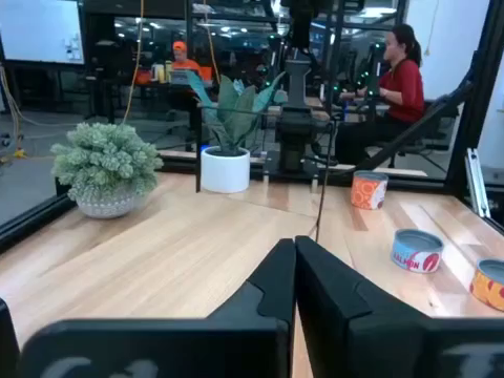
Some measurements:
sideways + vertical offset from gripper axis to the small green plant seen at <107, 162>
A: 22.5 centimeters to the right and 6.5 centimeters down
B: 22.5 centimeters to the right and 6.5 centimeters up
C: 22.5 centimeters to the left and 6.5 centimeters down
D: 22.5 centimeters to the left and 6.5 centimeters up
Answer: C
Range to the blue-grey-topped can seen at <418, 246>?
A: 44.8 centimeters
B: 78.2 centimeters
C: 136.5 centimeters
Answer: A
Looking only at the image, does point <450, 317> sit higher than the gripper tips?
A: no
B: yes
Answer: A
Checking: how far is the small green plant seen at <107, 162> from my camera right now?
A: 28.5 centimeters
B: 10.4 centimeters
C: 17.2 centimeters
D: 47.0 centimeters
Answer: D
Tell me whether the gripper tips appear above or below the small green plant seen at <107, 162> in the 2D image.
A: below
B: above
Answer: A
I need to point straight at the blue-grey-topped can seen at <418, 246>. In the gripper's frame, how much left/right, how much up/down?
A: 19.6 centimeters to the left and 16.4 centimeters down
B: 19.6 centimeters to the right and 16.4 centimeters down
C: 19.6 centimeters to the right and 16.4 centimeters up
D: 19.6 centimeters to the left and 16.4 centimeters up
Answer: B
